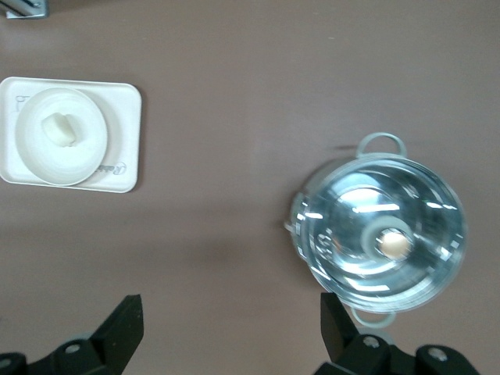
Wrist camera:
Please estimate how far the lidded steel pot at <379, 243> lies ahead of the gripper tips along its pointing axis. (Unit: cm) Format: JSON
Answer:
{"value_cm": 24.2}
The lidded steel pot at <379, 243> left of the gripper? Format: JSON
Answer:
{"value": false}
